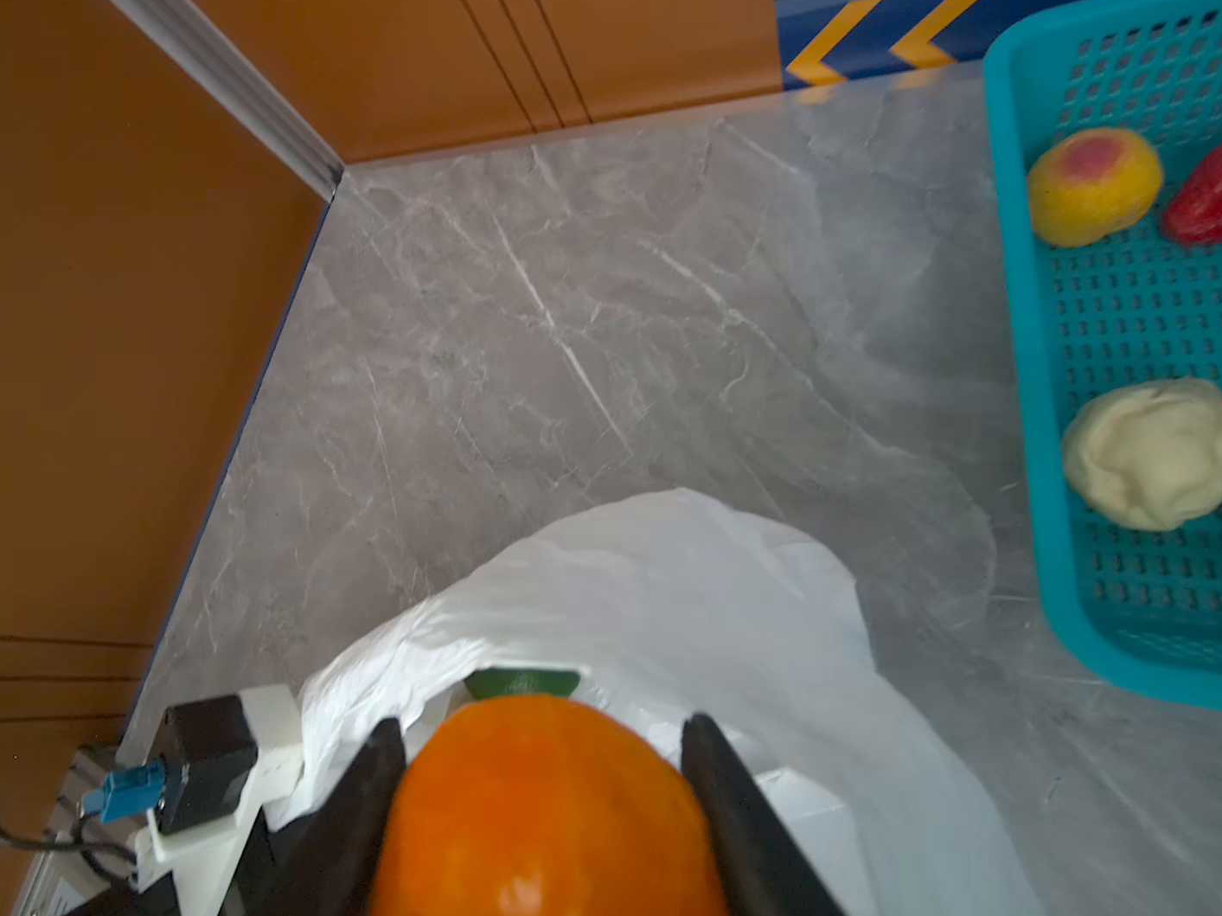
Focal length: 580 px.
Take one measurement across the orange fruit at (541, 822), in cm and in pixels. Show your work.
Physical size: about 4.0 cm
Opposite edges: (388, 822), (705, 822)
Apparent size = 705 - 388 = 317 px
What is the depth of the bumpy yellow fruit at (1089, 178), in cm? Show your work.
Physical size: about 5.9 cm
Opposite edges: (1070, 137), (1113, 231)
Apparent size = sqrt((1113 - 1070)^2 + (231 - 137)^2) = 103 px
Distance from the camera = focal length * physical size / apparent size = 580 * 5.9 / 103 = 33.2 cm
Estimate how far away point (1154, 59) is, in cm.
34.4
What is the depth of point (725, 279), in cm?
49.7
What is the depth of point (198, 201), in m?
0.700
